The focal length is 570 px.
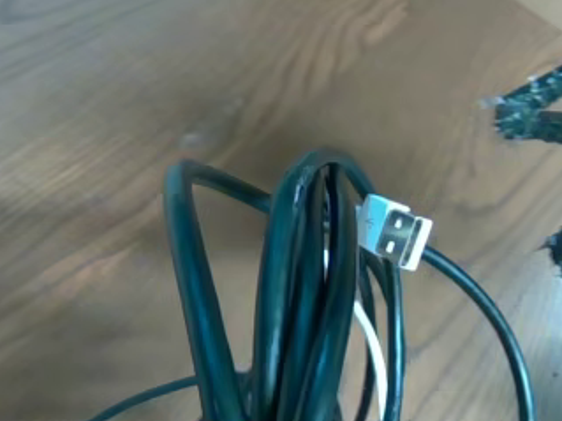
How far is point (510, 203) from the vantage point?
1.909 feet

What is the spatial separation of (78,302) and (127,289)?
3.6 cm

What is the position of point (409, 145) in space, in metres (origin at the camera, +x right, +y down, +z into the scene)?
(0.131, -0.066, 0.590)

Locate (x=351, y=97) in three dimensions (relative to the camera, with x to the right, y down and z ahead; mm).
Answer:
(74, -118, 606)

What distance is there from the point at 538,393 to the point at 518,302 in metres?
0.083

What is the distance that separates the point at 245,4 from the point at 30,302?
40.9cm

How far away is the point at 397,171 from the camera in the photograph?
0.564m

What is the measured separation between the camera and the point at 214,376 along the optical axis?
69 millimetres

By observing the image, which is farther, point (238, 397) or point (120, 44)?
point (120, 44)

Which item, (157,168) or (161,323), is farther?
(157,168)

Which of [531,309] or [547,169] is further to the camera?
[547,169]

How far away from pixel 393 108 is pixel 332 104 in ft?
0.234

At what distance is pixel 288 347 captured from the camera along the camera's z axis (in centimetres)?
8.0

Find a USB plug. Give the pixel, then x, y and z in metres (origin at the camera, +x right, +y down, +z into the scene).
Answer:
(399,236), at (0.028, 0.006, 0.138)

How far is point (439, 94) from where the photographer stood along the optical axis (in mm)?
650

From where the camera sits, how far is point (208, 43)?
594 mm

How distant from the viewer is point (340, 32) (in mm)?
664

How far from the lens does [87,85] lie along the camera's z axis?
518 mm
